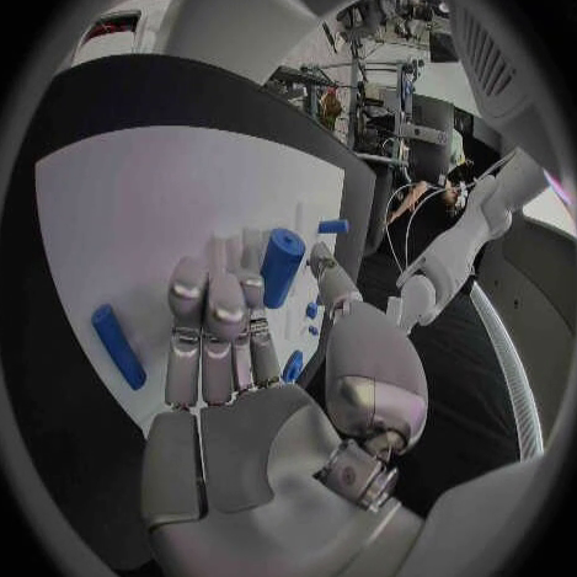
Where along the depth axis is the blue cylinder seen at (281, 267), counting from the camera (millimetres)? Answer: 149 mm
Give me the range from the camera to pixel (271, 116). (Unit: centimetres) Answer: 12.4 cm
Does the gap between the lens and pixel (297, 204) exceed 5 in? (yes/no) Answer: yes
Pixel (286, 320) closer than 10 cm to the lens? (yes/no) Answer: no
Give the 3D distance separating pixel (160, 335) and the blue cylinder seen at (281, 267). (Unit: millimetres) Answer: 112 mm
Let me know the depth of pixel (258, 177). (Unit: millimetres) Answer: 136 mm
